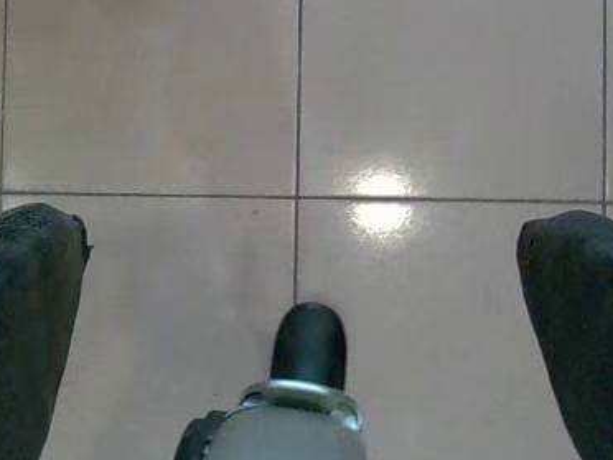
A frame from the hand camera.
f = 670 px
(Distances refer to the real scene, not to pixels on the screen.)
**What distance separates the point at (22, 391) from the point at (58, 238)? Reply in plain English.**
Measured point to point, the point at (22, 391) and the point at (58, 238) are 21 mm apart.

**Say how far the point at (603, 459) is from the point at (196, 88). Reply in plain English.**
In the real scene, the point at (603, 459) and the point at (196, 88) are separated by 609 mm, point to point.

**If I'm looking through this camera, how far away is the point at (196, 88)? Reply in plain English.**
The distance from the camera to the point at (196, 88) comes out to 649 mm.

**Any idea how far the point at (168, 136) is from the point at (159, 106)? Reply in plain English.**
The estimated distance from the point at (159, 106) to the point at (168, 136) is 31 mm.

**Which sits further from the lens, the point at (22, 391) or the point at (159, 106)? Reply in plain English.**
Between the point at (159, 106) and the point at (22, 391), the greater distance from the camera belongs to the point at (159, 106).

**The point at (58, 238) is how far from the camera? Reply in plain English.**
The depth of the point at (58, 238) is 85 mm.

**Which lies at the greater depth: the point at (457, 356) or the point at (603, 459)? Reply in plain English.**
Ranking the point at (457, 356) and the point at (603, 459) by depth, the farther comes out as the point at (457, 356).

